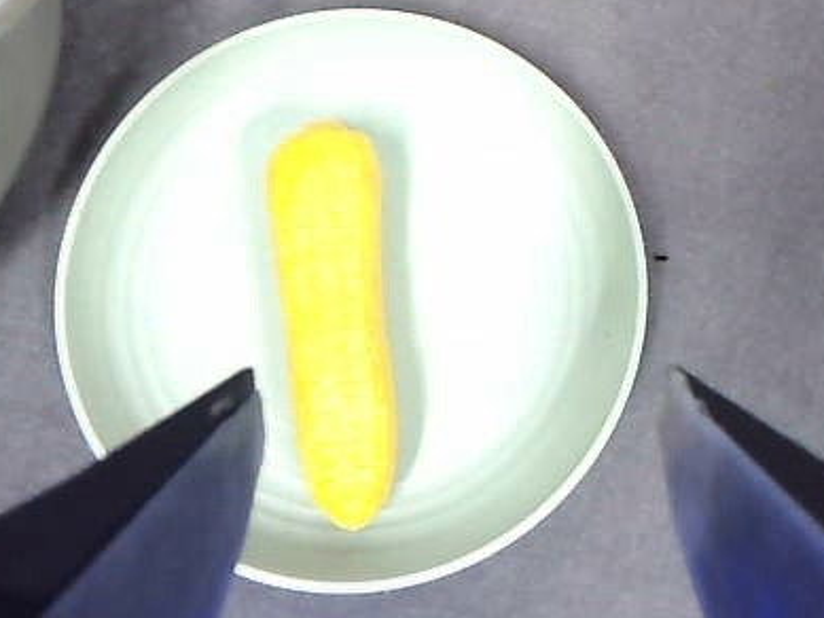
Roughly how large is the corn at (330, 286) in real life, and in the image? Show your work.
Physical size ~ 13.5 cm
Opposite edges: (320, 124), (346, 527)
Size in the image = sqrt((346 - 320)**2 + (527 - 124)**2) = 404 px
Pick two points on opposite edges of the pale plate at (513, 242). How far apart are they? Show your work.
Physical size ~ 20.2 cm
Opposite edges: (133, 108), (579, 480)
Size in the image = sqrt((579 - 133)**2 + (480 - 108)**2) = 581 px
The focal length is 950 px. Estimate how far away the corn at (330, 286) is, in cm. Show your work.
Distance = focal length * physical size / size in the image = 950 * 13.5 / 404 = 31.7 cm
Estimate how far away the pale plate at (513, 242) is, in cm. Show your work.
Distance = focal length * physical size / size in the image = 950 * 20.2 / 581 = 33.0 cm
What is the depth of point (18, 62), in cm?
30.5
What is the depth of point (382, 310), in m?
0.326
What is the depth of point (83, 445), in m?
0.339
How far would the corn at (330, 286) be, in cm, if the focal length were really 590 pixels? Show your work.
Distance = focal length * physical size / size in the image = 590 * 13.5 / 404 = 19.7 cm
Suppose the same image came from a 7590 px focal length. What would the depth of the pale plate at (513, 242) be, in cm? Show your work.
Distance = focal length * physical size / size in the image = 7590 * 20.2 / 581 = 263.9 cm
